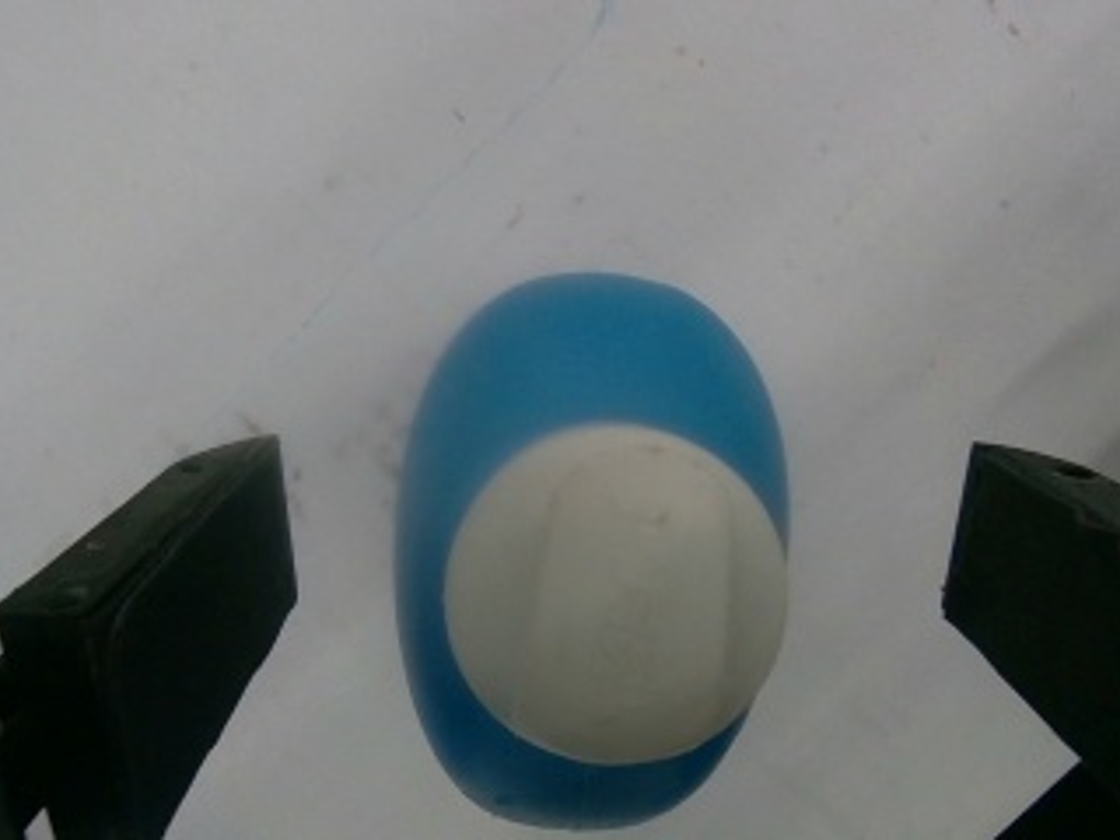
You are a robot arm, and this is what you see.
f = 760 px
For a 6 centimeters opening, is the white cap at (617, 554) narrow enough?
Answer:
yes
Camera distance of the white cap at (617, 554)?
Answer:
about 2.4 inches
